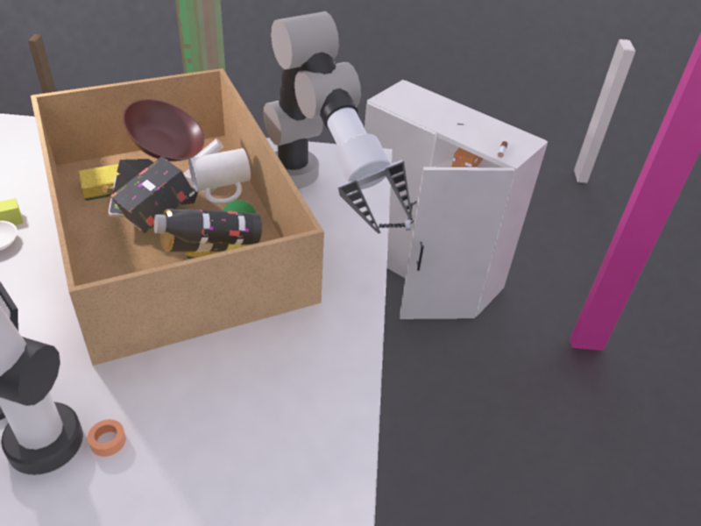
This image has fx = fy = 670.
1. Which one is deeper in the image, the point at (x=497, y=460) or the bowl seen at (x=163, y=130)?
The point at (x=497, y=460).
2. From the camera, how far is the box seen at (x=152, y=194)?
1.17 metres.
3. Depth estimate for the mug seen at (x=220, y=173), please.
1.32 metres.
4. How far off is the point at (x=20, y=304) from whoever took this picture?
1.17 metres.
5. which is deeper the point at (x=627, y=391) or the point at (x=102, y=432)
The point at (x=627, y=391).
6. Between the point at (x=512, y=412) and the point at (x=153, y=262), which is nearer the lens?
The point at (x=153, y=262).
7. How far does the point at (x=474, y=350) lie from the point of view of this shot?
2.39 metres.
